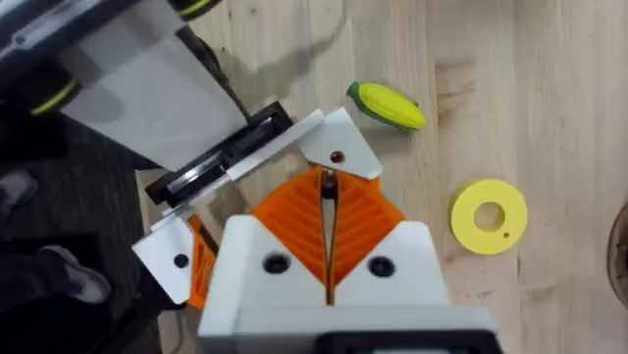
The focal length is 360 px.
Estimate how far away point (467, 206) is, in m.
0.413
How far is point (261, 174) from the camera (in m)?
0.422
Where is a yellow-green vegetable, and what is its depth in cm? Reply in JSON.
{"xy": [383, 103], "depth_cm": 38.4}
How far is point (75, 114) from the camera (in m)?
0.148
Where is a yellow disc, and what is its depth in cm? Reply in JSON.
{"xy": [487, 240], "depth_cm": 41.7}
